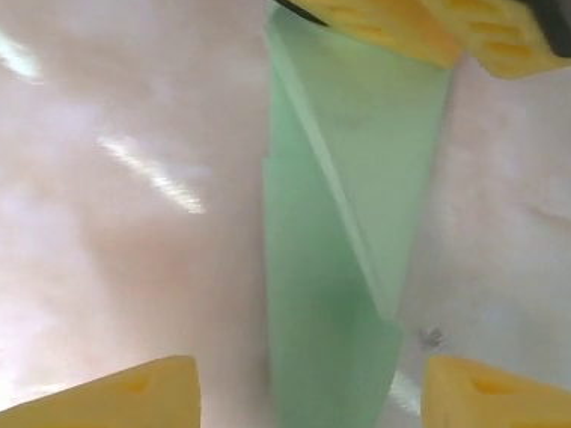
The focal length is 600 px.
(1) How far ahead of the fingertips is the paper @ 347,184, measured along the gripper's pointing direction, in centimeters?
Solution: 6.0 centimeters
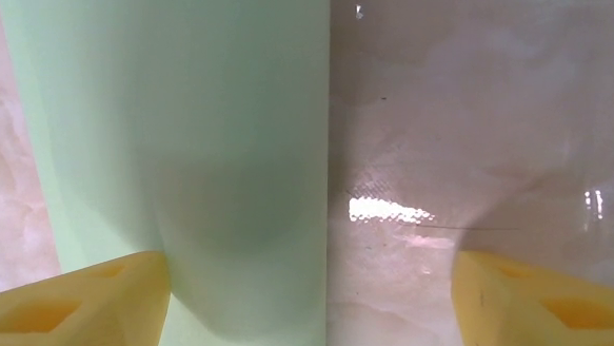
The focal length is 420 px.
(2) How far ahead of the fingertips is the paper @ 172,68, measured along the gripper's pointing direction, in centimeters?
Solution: 1.1 centimeters
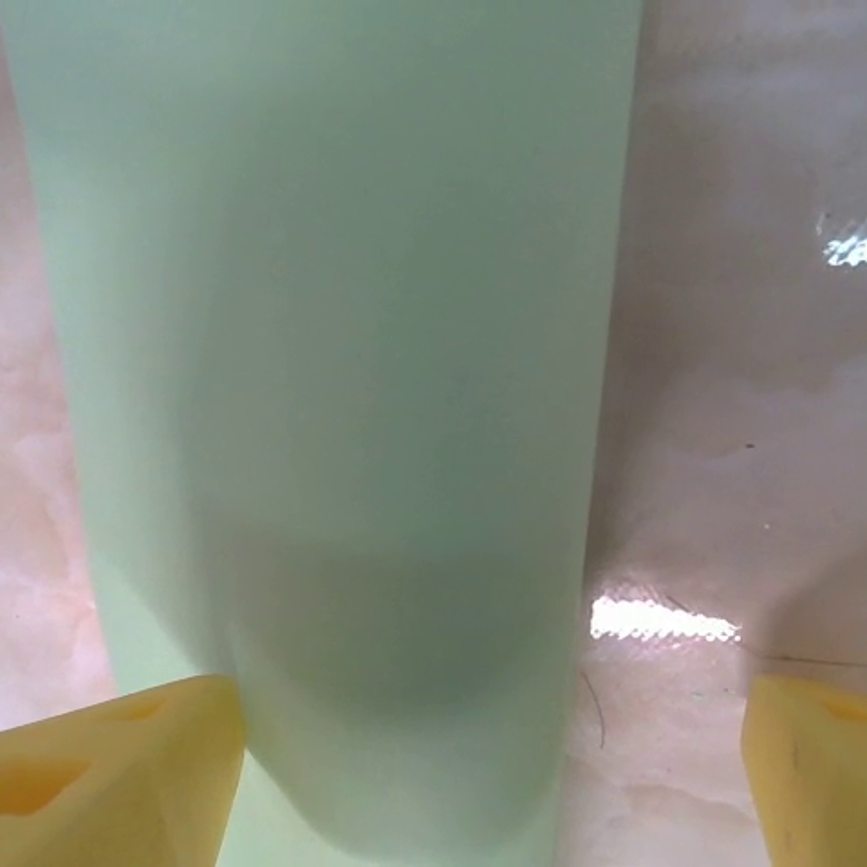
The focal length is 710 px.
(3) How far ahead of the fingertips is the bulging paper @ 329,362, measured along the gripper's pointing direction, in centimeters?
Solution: 0.8 centimeters
